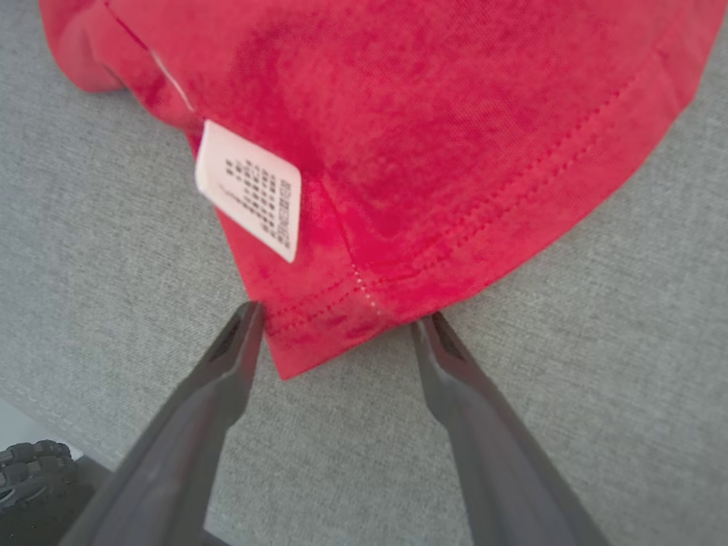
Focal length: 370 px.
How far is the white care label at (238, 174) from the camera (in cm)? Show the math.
Real span ≈ 2.6 cm
Edge pixels: (200, 145), (299, 220)
Span in pixels = √((299 − 200)² + (220 − 145)²) = 124 px
Distance = focal length × real span / span in pixels = 370 × 2.6 / 124 = 7.8 cm
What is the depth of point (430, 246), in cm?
9.3
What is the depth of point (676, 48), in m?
0.077
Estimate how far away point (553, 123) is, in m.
0.079
